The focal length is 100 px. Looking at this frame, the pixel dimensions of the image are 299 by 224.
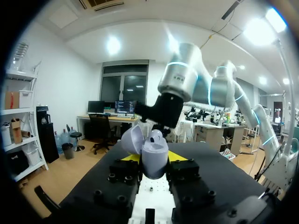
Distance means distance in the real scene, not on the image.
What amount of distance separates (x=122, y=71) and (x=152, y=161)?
11.209 feet

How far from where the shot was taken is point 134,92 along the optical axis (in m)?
2.999

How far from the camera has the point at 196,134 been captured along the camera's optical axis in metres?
1.764

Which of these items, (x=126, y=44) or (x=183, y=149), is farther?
(x=126, y=44)

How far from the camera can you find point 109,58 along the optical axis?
2502 millimetres

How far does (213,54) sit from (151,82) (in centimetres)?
201.5

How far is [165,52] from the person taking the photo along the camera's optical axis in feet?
7.268

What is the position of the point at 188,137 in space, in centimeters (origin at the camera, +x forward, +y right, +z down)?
(231.1, 87.7, 58.3)

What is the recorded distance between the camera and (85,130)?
8.312 ft

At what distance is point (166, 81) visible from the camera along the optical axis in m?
0.226

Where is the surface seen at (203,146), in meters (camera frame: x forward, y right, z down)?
(0.614, 0.359, 0.234)

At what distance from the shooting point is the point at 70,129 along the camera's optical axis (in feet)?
5.877

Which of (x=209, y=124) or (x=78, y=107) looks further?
(x=78, y=107)

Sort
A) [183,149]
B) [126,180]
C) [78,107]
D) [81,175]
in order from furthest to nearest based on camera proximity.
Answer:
[78,107] → [81,175] → [183,149] → [126,180]

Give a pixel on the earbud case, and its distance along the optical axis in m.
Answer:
(155,160), 0.086 m

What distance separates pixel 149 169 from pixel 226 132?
2.076 m

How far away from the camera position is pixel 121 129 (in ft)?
7.593

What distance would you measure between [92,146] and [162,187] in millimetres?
2437
